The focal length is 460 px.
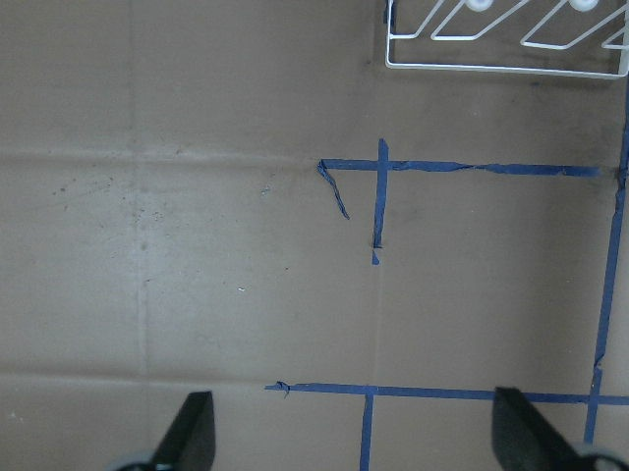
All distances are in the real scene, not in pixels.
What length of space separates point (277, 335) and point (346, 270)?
4.02 inches

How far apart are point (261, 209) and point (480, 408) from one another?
31.8 centimetres

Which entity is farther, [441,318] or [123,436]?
[123,436]

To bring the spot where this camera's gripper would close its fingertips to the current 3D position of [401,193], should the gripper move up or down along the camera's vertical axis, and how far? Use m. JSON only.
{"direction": "up", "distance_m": 0.100}

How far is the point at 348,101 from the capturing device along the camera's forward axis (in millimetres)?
453

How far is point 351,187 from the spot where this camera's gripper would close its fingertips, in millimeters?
323

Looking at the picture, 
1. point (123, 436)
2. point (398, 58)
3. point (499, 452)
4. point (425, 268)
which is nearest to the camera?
point (499, 452)

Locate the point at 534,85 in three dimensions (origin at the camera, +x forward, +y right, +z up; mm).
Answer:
(445, 212, 146)

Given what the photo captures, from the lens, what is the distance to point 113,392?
1.659 ft

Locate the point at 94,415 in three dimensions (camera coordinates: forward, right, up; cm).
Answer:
(51.1, -24.8, -20.2)

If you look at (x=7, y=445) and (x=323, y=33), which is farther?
(x=7, y=445)

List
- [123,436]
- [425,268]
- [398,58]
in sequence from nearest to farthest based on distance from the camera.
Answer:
[398,58]
[425,268]
[123,436]

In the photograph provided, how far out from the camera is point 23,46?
1.491ft

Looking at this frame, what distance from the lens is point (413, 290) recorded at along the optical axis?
47.8 cm

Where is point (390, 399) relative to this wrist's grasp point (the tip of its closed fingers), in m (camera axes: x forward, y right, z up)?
(0.337, 0.069, -0.121)

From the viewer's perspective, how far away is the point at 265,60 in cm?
45.0

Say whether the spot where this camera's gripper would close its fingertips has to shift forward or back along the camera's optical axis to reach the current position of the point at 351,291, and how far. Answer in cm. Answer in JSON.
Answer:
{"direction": "forward", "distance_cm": 32.0}

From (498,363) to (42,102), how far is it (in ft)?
1.79

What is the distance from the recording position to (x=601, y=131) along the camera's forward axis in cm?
45.0

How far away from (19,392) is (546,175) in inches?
24.18

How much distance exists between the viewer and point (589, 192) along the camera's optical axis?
45.8cm

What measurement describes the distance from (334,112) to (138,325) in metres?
0.31

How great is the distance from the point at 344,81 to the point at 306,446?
39.3 cm

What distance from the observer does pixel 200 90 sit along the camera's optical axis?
1.495ft

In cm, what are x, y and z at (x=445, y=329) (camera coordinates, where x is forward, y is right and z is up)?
(48.3, 13.6, -9.9)

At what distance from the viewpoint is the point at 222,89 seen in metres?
0.46
